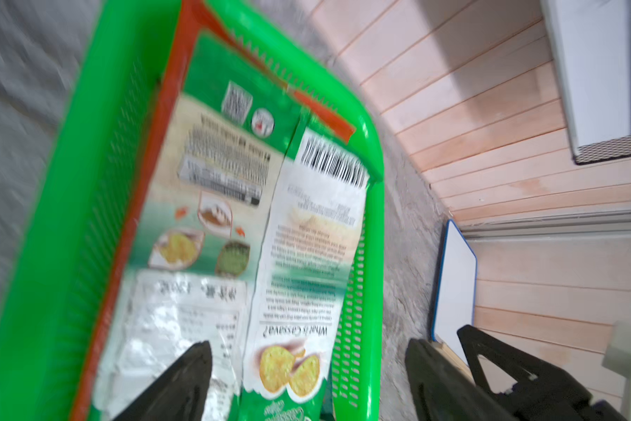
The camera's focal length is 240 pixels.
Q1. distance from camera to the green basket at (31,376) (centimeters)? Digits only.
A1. 10.8

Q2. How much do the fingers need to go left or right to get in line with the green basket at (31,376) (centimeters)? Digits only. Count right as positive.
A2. -12.8

